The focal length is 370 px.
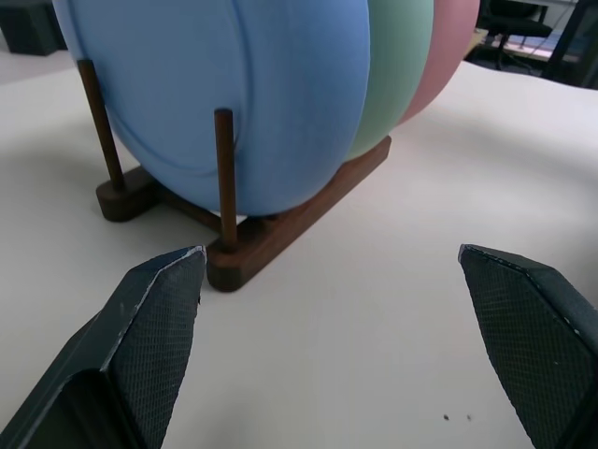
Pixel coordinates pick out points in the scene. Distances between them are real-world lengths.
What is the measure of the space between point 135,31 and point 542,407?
0.193 metres

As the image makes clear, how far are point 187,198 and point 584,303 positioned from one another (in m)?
0.195

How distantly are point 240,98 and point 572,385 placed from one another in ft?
0.438

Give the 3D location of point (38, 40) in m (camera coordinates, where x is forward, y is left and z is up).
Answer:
(0.461, 0.328, 0.236)

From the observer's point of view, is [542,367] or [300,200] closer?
[542,367]

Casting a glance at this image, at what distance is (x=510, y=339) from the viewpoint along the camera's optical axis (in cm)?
7.8

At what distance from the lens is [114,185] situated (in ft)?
0.759

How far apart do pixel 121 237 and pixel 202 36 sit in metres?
0.137

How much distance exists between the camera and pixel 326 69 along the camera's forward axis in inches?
5.25

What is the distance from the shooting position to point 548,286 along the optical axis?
0.228ft

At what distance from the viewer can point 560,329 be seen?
0.208 feet

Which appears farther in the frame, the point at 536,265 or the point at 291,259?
the point at 291,259

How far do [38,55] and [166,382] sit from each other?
565 millimetres

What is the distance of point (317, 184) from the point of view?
0.178m

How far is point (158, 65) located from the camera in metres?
0.164

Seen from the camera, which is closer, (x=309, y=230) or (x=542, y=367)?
(x=542, y=367)

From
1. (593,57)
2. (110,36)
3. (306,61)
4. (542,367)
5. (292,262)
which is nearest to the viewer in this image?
(542,367)

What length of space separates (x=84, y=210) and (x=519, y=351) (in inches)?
9.97

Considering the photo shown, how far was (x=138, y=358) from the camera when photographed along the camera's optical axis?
6.4cm

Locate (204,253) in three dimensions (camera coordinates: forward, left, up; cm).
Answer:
(10.1, 2.6, -0.7)

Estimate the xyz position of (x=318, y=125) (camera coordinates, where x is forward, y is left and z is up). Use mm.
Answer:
(147, -8, 40)

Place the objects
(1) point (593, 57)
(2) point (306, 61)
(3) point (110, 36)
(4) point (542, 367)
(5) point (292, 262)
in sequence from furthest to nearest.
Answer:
(1) point (593, 57) → (5) point (292, 262) → (3) point (110, 36) → (2) point (306, 61) → (4) point (542, 367)

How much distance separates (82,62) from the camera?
187mm
